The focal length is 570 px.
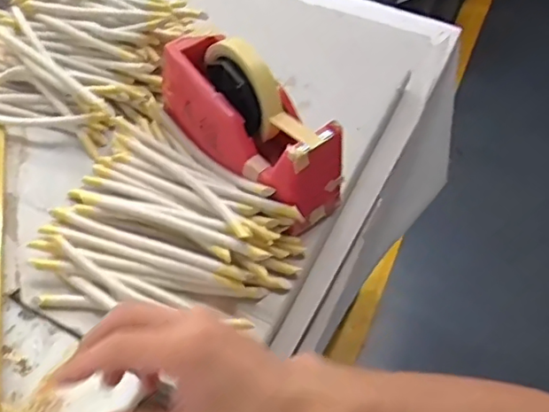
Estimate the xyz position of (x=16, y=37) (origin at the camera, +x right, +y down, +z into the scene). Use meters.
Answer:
(-0.273, -0.178, 0.580)

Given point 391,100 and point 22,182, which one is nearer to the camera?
point 22,182

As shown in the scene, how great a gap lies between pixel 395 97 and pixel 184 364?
42.7cm

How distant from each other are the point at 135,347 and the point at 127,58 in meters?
0.355

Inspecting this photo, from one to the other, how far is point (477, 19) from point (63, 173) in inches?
81.08

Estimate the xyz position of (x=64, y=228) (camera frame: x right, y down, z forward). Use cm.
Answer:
(-18.7, 2.0, 49.5)

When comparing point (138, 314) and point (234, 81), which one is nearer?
point (138, 314)

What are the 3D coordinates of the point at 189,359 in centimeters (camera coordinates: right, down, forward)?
(-4.7, 8.4, 31.5)

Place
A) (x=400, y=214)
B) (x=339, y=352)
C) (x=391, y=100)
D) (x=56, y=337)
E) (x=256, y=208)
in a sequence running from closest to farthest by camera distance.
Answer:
(x=56, y=337), (x=256, y=208), (x=391, y=100), (x=400, y=214), (x=339, y=352)

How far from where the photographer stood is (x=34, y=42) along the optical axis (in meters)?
0.581

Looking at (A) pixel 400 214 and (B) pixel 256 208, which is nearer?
(B) pixel 256 208

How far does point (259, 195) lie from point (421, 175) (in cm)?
47.4

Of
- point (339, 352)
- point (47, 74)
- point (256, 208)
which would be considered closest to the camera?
point (256, 208)

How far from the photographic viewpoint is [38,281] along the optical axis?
1.554 feet

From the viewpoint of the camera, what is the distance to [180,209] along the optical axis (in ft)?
1.594

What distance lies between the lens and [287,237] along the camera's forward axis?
1.665 ft

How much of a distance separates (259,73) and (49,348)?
27.9 centimetres

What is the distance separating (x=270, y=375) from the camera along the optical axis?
35.0 centimetres

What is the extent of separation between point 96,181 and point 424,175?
1.798ft

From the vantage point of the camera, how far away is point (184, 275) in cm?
46.5

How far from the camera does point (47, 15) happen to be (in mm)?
608

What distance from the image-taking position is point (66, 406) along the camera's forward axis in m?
0.413

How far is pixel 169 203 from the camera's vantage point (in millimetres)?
493
